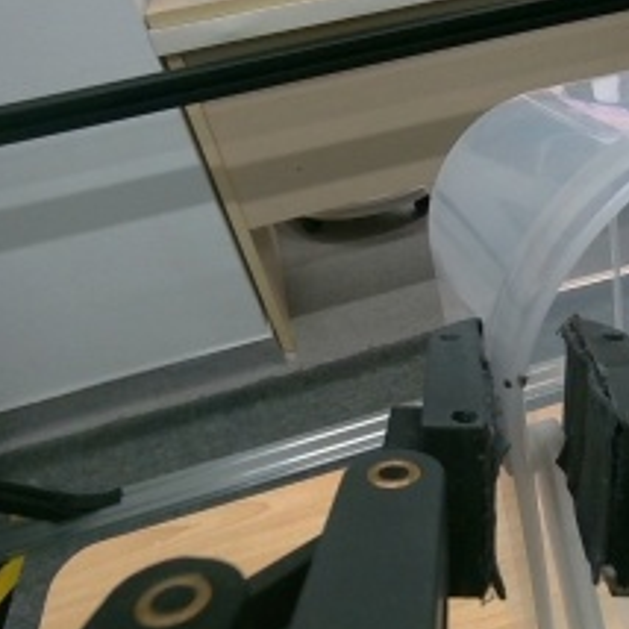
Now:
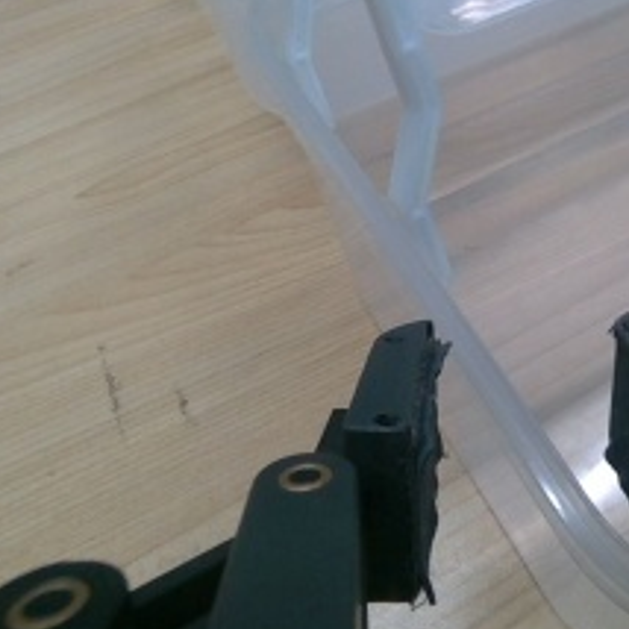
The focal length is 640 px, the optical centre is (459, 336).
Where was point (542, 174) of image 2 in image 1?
out of view
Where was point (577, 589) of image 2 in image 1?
out of view
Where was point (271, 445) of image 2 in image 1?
out of view
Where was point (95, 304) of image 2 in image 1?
out of view
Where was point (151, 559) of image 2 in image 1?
out of view
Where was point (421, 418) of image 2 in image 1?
on the gripper
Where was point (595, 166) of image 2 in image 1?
out of view
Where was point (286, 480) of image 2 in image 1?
on the gripper
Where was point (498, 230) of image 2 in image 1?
out of view
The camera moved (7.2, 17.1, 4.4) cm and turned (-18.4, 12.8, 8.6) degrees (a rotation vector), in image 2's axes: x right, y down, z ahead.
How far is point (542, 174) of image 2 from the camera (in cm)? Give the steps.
Match in image 1: out of view, so can't triangulate
Estimated depth ≈ 26.0 cm
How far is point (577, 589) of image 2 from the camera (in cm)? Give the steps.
Match in image 1: out of view, so can't triangulate
Estimated depth ≈ 17.7 cm
